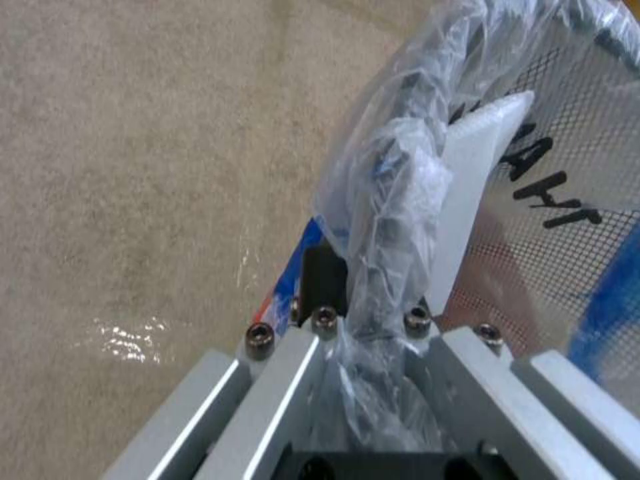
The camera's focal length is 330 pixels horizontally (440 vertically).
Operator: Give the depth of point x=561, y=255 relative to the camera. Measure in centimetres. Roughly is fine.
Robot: 19
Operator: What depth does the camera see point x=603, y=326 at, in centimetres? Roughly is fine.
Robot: 19
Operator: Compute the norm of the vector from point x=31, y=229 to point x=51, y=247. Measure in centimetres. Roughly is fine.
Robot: 3
